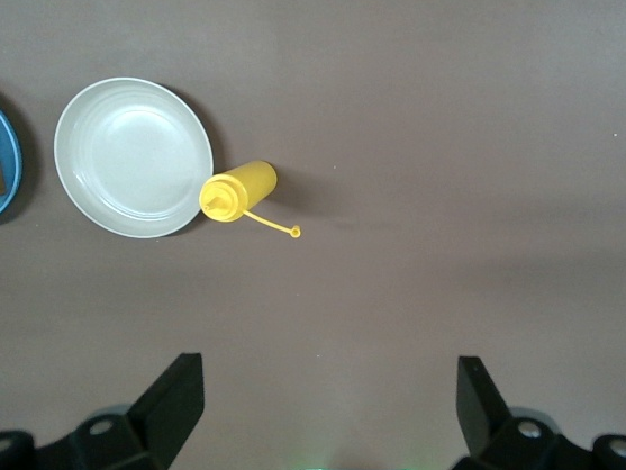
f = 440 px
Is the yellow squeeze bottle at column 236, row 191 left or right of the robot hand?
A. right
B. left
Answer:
B. left
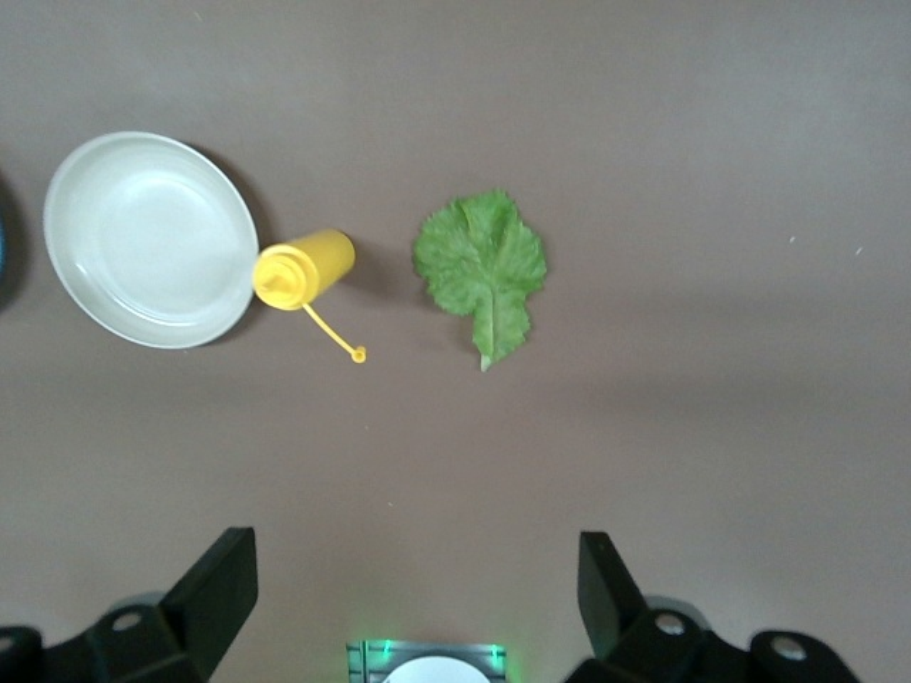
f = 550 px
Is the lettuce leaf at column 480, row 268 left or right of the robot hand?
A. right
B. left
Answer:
A. right
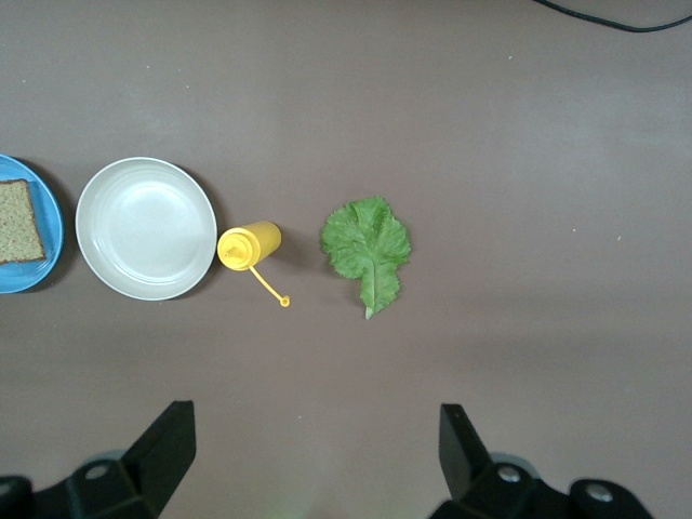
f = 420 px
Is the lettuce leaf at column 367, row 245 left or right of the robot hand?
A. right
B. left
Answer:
A. right
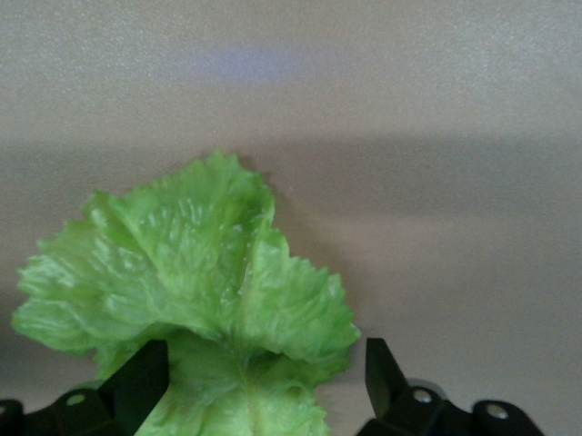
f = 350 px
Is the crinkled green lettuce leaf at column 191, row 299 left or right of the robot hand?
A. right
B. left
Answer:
B. left
